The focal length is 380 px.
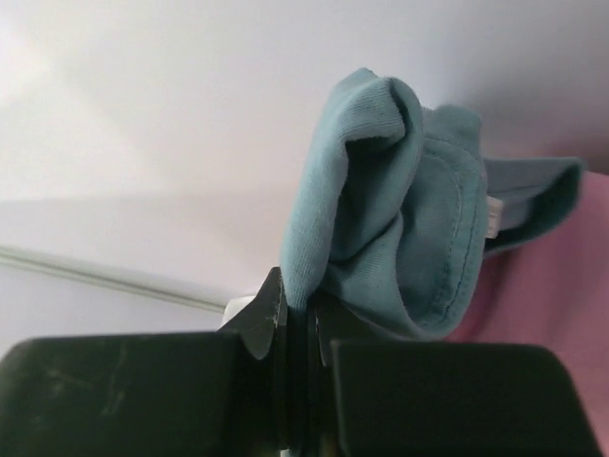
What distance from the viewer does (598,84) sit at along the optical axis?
23.9cm

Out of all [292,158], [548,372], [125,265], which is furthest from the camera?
[125,265]

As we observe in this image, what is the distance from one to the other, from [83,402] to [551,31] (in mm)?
271

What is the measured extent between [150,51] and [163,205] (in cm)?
29.2

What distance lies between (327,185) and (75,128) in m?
0.397

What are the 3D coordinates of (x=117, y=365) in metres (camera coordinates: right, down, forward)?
(-0.016, 0.012, 0.033)

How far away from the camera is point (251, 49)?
0.261 m

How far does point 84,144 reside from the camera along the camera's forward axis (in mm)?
424

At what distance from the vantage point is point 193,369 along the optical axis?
0.036m

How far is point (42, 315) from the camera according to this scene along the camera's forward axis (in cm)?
90.4

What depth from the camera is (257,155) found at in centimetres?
38.5

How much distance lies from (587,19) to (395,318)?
0.682 ft

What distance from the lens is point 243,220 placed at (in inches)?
21.70

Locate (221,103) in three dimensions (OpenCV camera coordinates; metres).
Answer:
(-0.070, -0.105, 0.320)

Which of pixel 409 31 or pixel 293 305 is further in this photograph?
pixel 409 31

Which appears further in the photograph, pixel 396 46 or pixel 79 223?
pixel 79 223

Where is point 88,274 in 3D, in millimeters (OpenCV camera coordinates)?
(-527, 111, 929)

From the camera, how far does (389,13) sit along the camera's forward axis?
0.218 m

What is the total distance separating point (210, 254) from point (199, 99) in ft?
1.492

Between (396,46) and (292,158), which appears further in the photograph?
(292,158)

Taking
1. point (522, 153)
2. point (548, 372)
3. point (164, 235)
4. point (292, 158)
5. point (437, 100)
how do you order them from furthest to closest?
point (164, 235) > point (292, 158) > point (522, 153) > point (437, 100) > point (548, 372)

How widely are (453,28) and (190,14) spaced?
0.165 metres

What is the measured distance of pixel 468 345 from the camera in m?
0.034
